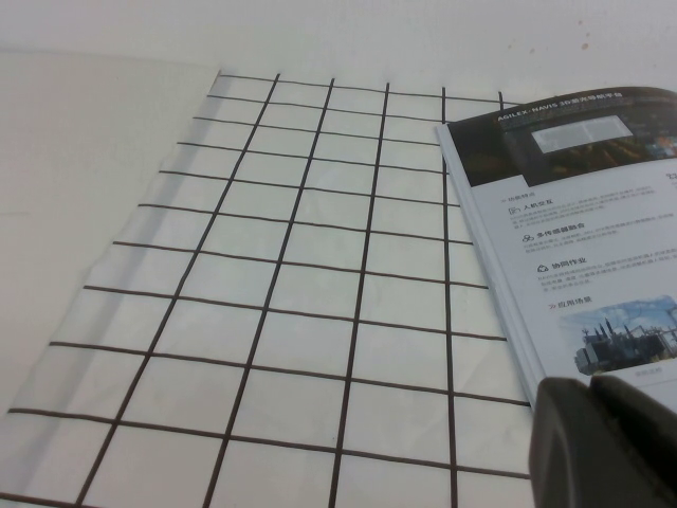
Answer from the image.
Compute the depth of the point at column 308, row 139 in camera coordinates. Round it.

0.48m or so.

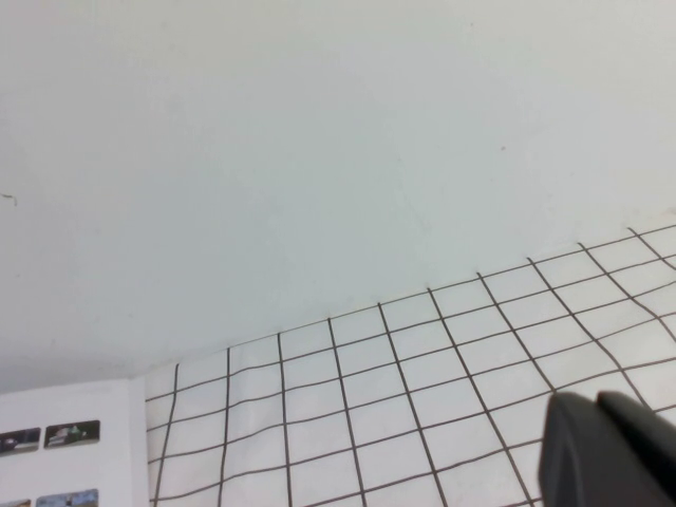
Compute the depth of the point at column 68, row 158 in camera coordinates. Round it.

0.47m or so.

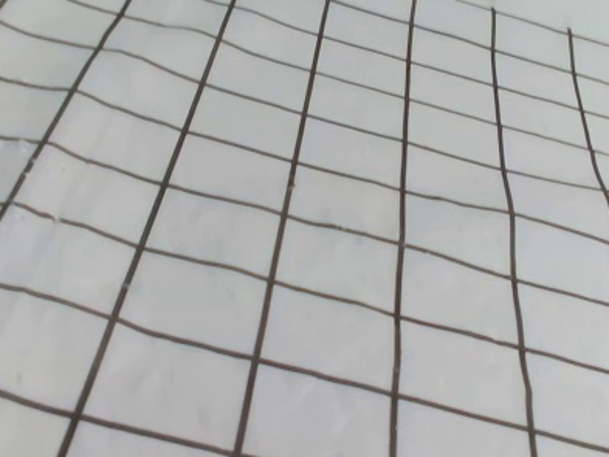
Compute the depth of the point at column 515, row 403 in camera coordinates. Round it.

0.33m or so.

